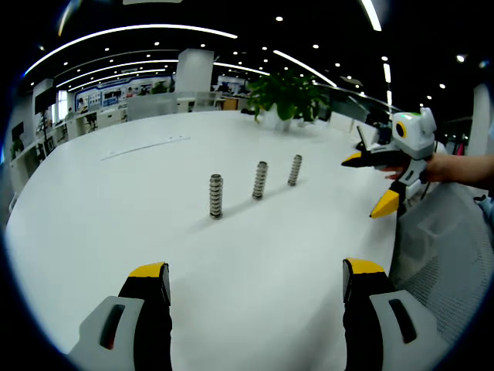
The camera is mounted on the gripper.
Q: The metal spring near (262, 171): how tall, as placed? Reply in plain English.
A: The metal spring near (262, 171) stands 57 millimetres high.
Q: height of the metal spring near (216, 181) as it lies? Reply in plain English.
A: The metal spring near (216, 181) rises 59 millimetres from the table.
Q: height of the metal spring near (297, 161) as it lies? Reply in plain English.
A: As it sits, the metal spring near (297, 161) is 56 millimetres tall.
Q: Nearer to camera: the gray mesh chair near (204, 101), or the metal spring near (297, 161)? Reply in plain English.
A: Depth-wise, of the gray mesh chair near (204, 101) and the metal spring near (297, 161), the nearer is the metal spring.
